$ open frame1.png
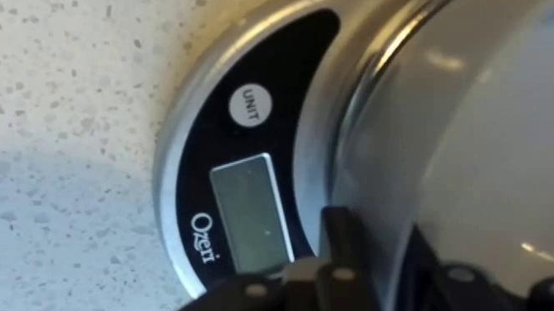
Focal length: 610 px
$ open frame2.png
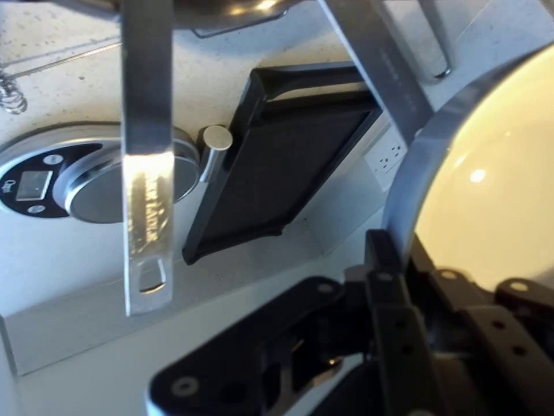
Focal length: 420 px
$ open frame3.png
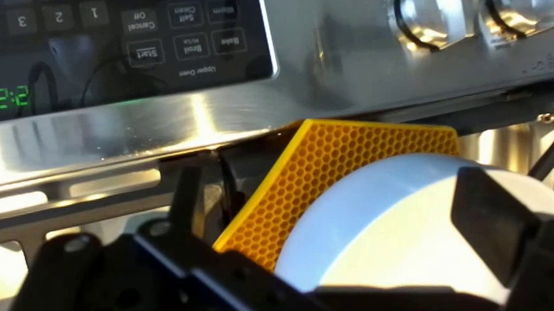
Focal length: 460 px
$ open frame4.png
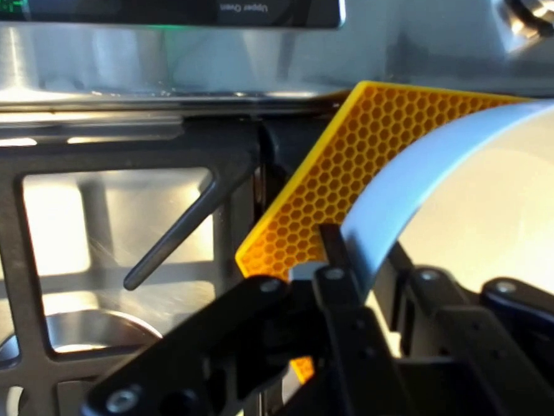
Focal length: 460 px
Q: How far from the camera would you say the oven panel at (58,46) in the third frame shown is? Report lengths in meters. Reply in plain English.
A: Maybe 0.241 m.
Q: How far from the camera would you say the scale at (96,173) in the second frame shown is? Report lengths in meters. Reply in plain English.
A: Around 0.445 m.
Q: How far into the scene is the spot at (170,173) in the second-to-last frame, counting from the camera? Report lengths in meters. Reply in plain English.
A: 0.258 m or so.
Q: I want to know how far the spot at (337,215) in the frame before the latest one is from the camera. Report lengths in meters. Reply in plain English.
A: Approximately 0.226 m.
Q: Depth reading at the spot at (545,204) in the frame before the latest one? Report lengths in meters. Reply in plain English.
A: Around 0.241 m.
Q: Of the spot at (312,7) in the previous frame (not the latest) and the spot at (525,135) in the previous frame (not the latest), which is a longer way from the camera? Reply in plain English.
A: Farther: the spot at (525,135) in the previous frame (not the latest)
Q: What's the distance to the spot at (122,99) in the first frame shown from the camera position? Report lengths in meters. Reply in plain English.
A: Around 0.222 m.
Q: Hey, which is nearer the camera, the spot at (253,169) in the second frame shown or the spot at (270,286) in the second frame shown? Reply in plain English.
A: The spot at (253,169) in the second frame shown.
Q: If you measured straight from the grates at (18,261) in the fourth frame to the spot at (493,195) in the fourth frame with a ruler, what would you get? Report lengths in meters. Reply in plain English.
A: They're about 0.200 m apart.
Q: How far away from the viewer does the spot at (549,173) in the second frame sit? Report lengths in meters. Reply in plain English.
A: Roughly 0.183 m from the viewpoint.
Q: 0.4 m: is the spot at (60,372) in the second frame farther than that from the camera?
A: Yes
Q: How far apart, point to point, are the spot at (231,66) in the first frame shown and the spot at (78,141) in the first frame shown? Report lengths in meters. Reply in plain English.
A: That's roughly 0.063 m.
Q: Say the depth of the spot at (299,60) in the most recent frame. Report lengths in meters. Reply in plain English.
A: It's about 0.206 m away.
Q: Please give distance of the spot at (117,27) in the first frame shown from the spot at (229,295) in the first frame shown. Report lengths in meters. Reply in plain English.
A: They're about 0.130 m apart.
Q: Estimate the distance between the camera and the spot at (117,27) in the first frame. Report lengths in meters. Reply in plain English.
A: Close to 0.214 m.
